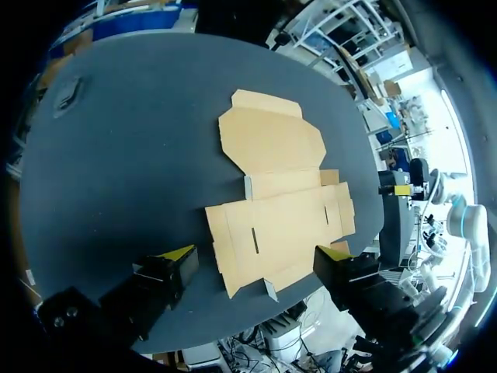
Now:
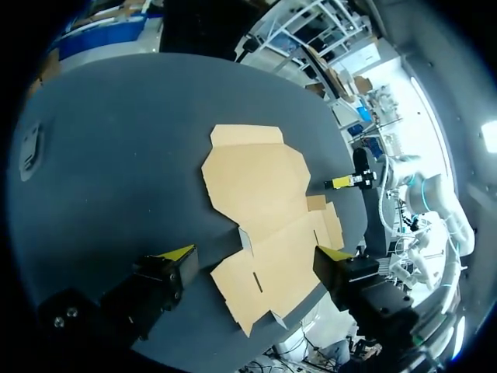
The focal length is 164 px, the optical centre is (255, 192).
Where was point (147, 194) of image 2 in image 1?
[166, 132]
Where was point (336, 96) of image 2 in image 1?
[365, 97]
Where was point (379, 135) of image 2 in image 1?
[407, 147]
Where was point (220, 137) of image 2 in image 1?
[241, 99]
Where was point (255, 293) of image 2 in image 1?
[250, 252]
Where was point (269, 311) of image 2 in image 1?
[262, 279]
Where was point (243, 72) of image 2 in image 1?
[269, 55]
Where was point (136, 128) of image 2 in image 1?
[166, 83]
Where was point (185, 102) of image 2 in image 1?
[212, 70]
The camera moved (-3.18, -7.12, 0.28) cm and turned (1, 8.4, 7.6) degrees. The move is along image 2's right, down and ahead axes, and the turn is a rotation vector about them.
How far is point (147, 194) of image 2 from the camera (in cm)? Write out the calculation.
In image 1: (166, 132)
Lens distortion: too large to triangulate
Depth ≈ 18.9 cm
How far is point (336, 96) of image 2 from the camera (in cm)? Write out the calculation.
In image 1: (365, 97)
Lens distortion: too large to triangulate
Depth ≈ 105.8 cm
